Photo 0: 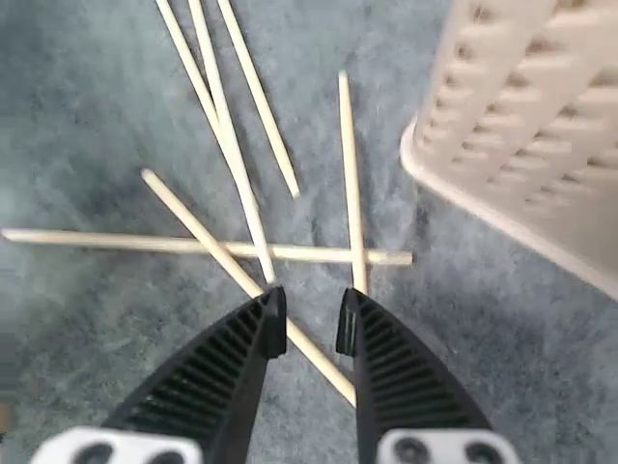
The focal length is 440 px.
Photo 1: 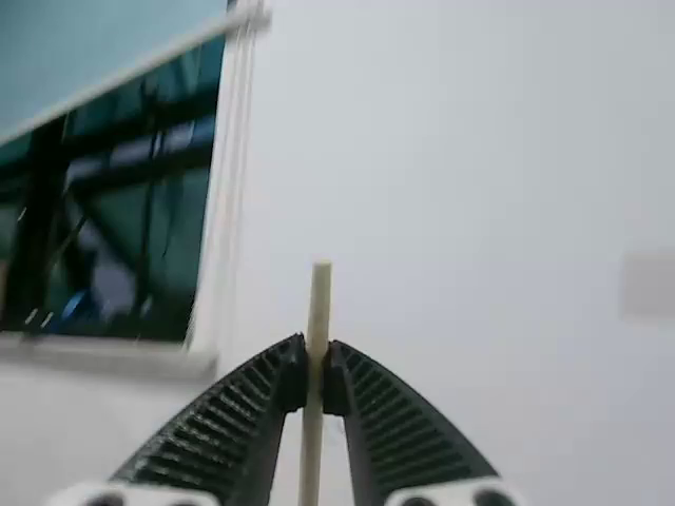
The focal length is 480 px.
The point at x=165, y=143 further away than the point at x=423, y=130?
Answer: Yes.
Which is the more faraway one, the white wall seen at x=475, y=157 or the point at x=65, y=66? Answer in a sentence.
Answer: Of the white wall seen at x=475, y=157 and the point at x=65, y=66, the more remote from the camera is the point at x=65, y=66.
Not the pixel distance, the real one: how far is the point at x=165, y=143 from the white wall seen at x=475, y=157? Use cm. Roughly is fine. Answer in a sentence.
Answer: The point at x=165, y=143 and the white wall seen at x=475, y=157 sit about 66 centimeters from each other.
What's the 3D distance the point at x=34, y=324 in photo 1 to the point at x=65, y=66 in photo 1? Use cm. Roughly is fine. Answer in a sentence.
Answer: A string stretched from the point at x=34, y=324 in photo 1 to the point at x=65, y=66 in photo 1 would measure 75 centimeters.
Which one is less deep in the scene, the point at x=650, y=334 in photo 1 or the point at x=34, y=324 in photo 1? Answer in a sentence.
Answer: Between the point at x=650, y=334 in photo 1 and the point at x=34, y=324 in photo 1, the one more in the foreground is the point at x=650, y=334 in photo 1.
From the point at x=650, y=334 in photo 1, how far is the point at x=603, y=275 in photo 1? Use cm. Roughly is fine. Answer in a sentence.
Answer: From the point at x=650, y=334 in photo 1 to the point at x=603, y=275 in photo 1 it is 6 centimeters.
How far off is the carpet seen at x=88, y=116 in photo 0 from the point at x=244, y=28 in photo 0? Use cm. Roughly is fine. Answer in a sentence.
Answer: The estimated distance from the carpet seen at x=88, y=116 in photo 0 to the point at x=244, y=28 in photo 0 is 9 centimeters.
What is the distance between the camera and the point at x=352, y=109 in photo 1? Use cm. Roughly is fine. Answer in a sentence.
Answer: The depth of the point at x=352, y=109 in photo 1 is 64 centimeters.
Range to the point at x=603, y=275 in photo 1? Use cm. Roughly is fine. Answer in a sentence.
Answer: The estimated depth of the point at x=603, y=275 in photo 1 from the camera is 44 centimeters.
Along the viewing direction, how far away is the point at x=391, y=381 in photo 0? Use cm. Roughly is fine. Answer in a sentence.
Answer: The camera is separated from the point at x=391, y=381 in photo 0 by 9 centimeters.
